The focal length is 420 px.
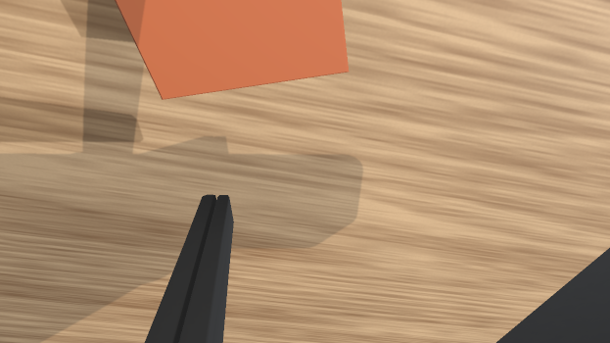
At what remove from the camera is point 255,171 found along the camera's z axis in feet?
0.48

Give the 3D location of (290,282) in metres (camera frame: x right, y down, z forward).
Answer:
(-0.007, 0.052, 0.197)

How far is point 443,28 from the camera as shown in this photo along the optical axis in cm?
11.1

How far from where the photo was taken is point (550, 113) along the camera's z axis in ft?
0.43

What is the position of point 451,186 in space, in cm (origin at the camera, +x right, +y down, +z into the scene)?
(5.3, 0.6, 15.3)

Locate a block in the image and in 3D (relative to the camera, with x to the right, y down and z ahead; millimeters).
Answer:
(234, 39), at (-14, -27, 86)

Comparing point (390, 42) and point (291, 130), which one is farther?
point (291, 130)

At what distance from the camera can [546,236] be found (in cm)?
17.3

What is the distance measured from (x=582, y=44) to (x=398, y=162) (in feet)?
0.20

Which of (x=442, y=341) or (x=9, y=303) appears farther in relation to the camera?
(x=442, y=341)

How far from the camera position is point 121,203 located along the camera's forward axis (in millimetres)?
158

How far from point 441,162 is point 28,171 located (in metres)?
0.14

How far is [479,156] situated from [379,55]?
0.05 m

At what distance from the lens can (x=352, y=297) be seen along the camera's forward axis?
206 mm

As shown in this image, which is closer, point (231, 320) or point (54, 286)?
point (54, 286)

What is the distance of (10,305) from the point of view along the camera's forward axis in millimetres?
209

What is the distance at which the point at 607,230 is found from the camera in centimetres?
17.1

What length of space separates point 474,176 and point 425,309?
0.10m
